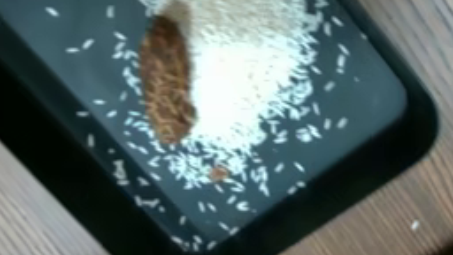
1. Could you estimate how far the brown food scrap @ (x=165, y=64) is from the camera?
Approximately 28.8 cm.
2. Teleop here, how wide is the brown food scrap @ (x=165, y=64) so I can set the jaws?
Approximately 2.4 cm.
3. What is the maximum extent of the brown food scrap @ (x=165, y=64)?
Approximately 6.8 cm.
